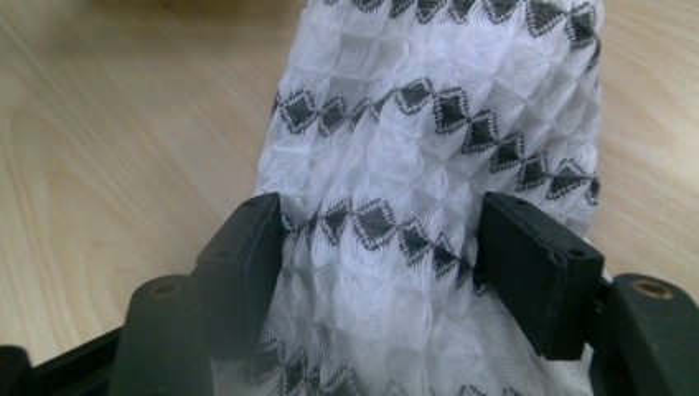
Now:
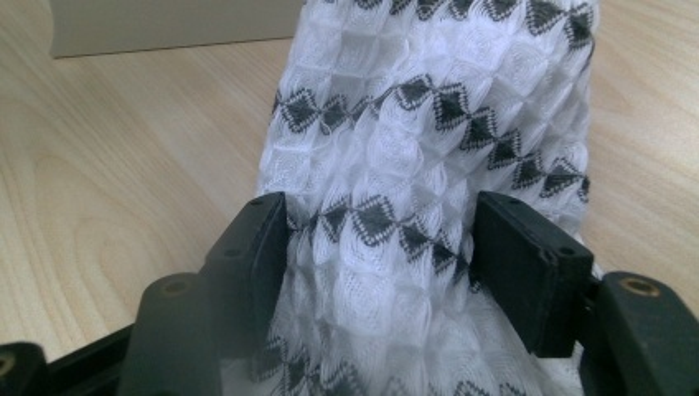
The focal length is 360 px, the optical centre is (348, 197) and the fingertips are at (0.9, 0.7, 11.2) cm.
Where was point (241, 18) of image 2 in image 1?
[252, 25]
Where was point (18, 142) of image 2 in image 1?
[33, 159]
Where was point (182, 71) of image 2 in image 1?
[186, 74]
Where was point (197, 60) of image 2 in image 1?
[201, 62]
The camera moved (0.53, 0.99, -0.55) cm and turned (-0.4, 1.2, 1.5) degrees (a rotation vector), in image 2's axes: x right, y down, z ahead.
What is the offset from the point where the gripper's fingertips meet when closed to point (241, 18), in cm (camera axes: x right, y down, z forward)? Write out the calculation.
Match in image 1: (252, 25)
Lens distortion: small
With the camera's turn undone = (252, 25) rotated by (0.4, -1.2, -1.5) degrees = (239, 24)
Parallax in y = 24 − 18 = 6 px, too small to triangulate
Depth ≈ 16.7 cm
Right of the camera = (x − centre x) × depth ÷ focal length = (241 − 348) × 16.7 ÷ 360 = -5.0 cm
Down from the camera = (y − centre y) × depth ÷ focal length = (18 − 197) × 16.7 ÷ 360 = -8.3 cm
From the fingertips = (right, down, depth) − fingertips = (-5.0, -8.3, 16.7) − (0.9, 0.7, 11.2) = (-5.9, -9.0, 5.5) cm
Would closing now pinch that exact spot? no
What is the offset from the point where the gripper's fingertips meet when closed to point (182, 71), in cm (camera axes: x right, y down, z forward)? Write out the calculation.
Match in image 1: (186, 74)
Lens distortion: small
With the camera's turn undone = (186, 74) rotated by (0.4, -1.2, -1.5) degrees = (173, 74)
Parallax in x = 173 − 182 = -9 px, too small to triangulate
Depth ≈ 15.3 cm
Right of the camera ≈ -7.2 cm
Down from the camera ≈ -5.4 cm
From the fingertips = (right, down, depth) − fingertips = (-7.2, -5.4, 15.3) − (0.9, 0.7, 11.2) = (-8.1, -6.1, 4.1) cm
Would closing now pinch that exact spot? no
